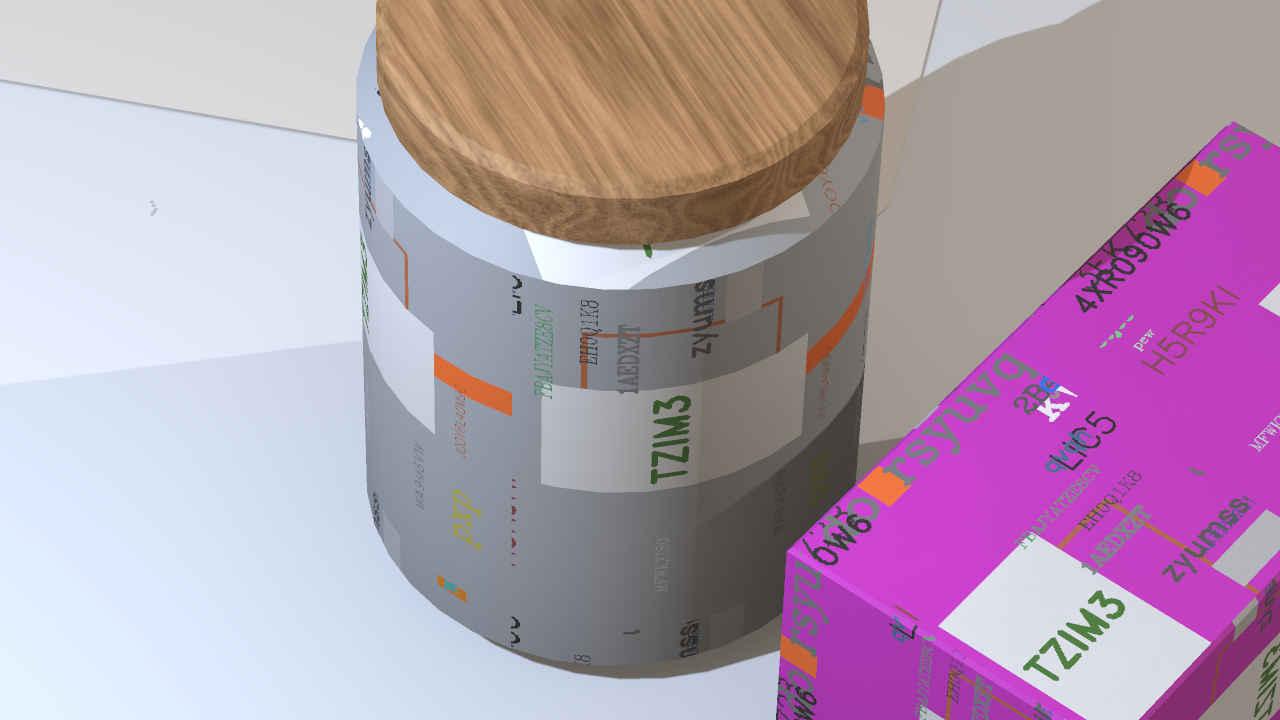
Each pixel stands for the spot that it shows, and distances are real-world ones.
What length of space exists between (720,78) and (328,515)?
143 millimetres

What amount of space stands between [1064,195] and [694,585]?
0.142m

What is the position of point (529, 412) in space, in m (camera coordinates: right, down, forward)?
(-0.019, 0.009, 0.909)

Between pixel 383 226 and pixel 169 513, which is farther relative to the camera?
pixel 169 513

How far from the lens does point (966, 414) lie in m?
0.907

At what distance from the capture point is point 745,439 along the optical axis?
919 millimetres

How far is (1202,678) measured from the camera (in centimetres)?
87.9

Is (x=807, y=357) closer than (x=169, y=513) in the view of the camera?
Yes

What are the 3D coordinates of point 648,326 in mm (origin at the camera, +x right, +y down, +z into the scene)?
(1, -6, 889)

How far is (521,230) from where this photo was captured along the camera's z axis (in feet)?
2.897

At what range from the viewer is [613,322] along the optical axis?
0.888 meters

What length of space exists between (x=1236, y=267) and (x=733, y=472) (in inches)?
3.70

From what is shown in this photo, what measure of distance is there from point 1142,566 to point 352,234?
20.9cm

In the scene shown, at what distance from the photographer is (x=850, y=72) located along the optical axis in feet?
2.915

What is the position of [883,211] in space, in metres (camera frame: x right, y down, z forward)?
(0.047, -0.029, 1.039)

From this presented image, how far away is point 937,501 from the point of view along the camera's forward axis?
2.935ft

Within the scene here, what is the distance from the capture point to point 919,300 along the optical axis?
102.4 cm

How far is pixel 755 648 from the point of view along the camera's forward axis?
968 mm

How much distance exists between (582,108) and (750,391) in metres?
0.062

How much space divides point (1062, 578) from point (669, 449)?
74 mm
